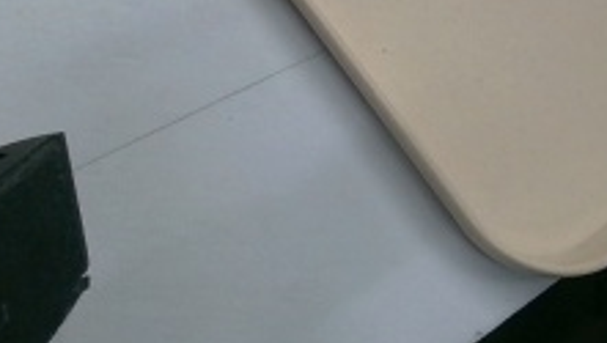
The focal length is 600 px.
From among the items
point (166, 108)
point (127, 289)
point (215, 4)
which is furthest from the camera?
point (215, 4)

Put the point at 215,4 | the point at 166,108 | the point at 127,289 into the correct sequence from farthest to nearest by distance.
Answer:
the point at 215,4 > the point at 166,108 > the point at 127,289

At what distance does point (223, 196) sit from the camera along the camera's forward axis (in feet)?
0.594

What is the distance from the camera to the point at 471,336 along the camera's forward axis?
0.571ft

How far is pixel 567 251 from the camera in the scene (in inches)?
7.34

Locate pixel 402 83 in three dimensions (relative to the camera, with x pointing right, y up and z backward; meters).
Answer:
(0.034, 0.030, -0.205)

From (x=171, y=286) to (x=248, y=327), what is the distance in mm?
24

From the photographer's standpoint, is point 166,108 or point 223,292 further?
point 166,108

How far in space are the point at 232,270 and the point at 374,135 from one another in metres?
0.066

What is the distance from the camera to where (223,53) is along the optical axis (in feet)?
0.666

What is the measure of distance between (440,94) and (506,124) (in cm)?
2.5

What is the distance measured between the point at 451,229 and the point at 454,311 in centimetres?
2.7

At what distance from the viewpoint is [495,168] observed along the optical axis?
0.646 ft

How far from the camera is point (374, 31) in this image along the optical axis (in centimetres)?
21.3

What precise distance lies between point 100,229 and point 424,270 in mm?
97

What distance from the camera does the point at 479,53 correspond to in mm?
216

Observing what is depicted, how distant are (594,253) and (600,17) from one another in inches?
4.02

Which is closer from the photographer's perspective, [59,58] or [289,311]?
[289,311]

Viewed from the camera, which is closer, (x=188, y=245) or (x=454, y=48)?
(x=188, y=245)

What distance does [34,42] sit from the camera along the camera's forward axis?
0.193 m

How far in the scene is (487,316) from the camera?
0.178 metres

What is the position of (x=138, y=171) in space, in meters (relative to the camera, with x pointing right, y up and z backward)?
(-0.049, 0.000, -0.180)

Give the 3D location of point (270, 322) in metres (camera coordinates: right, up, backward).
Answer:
(-0.009, -0.043, -0.166)
